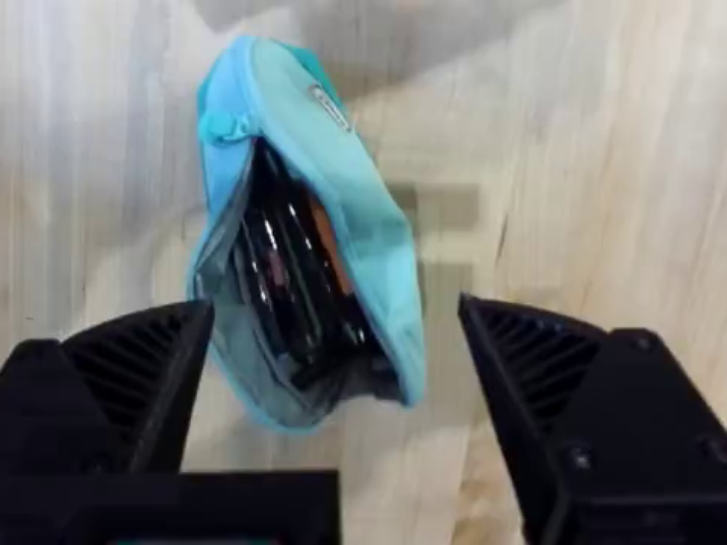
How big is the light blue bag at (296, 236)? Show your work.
Actual size: about 21.7 cm
Edges: (276, 42), (317, 423)
Apparent size = sqrt((317 - 276)^2 + (423 - 42)^2) = 383 px
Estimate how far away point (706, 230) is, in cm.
37.7
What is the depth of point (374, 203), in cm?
29.3
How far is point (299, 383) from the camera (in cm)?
34.3
